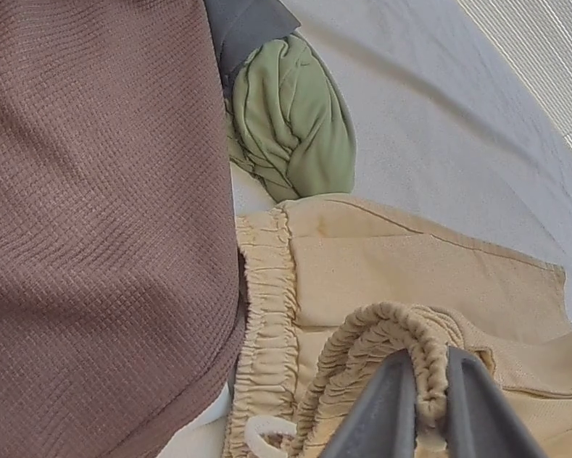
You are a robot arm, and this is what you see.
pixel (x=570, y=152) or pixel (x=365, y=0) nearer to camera pixel (x=365, y=0)
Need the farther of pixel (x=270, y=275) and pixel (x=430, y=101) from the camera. pixel (x=430, y=101)
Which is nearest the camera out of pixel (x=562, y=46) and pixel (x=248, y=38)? pixel (x=248, y=38)
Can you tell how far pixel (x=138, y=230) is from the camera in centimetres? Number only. 15.5
